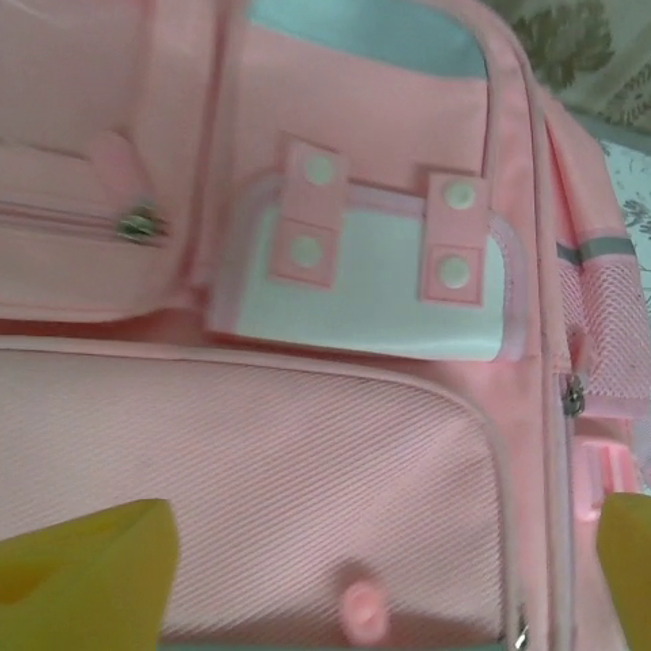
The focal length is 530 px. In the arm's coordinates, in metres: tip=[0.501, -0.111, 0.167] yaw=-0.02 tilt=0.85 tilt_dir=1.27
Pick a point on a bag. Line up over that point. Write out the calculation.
Bag: pixel (289, 267)
Going straight down, the gripper lands at: (309, 519)
Offset right in the picture ≈ -0.011 m
Offset up in the picture ≈ 0.087 m
Picture right, in the arm's axes = (cos(yaw), sin(yaw)) = (cos(-0.02), sin(-0.02)) = (1.000, -0.020)
Picture up, in the arm's axes = (-sin(yaw), cos(yaw)) = (0.020, 1.000)
Move = offset right · picture right + offset up · picture up = -0.011 · (1.000, -0.020) + 0.087 · (0.020, 1.000) = (-0.009, 0.087) m
New position = tip + move = (0.501, -0.111) + (-0.009, 0.087) = (0.492, -0.024) m
Distance to move = √((-0.009)² + 0.087²) = 0.087 m
Lined up before the move (within 0.02 m)? 0.087 ≥ 0.02, so no
